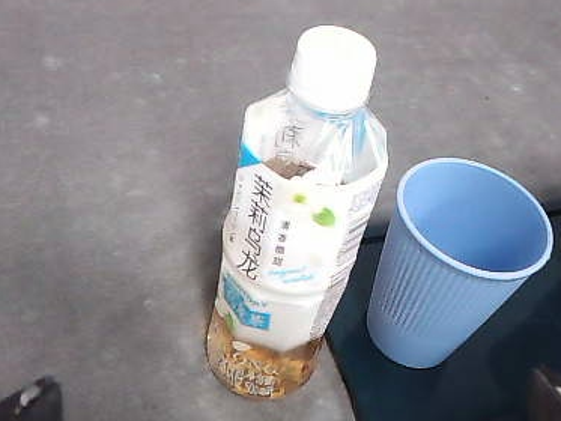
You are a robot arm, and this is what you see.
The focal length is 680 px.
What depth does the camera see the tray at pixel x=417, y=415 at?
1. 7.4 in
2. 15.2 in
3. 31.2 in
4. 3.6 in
2. 15.2 in
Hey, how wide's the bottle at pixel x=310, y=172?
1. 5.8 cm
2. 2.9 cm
1. 5.8 cm
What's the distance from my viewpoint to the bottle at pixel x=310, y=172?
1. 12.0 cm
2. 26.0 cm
2. 26.0 cm
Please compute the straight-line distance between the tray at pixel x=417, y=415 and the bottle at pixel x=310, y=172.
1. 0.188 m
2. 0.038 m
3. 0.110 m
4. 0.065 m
1. 0.188 m
